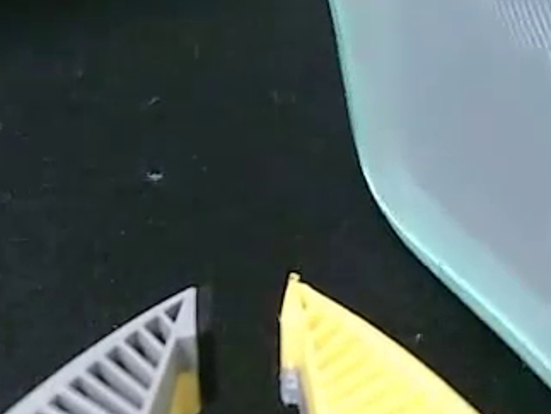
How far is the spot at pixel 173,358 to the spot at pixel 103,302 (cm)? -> Just about 15.7 cm.
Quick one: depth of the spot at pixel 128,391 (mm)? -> About 104 mm.
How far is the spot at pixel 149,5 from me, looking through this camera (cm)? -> Roughly 39.1 cm.
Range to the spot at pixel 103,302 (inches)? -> The spot at pixel 103,302 sits about 10.3 in away.
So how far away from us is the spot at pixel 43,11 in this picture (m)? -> Depth: 0.386 m.
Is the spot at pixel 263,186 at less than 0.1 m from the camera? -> no
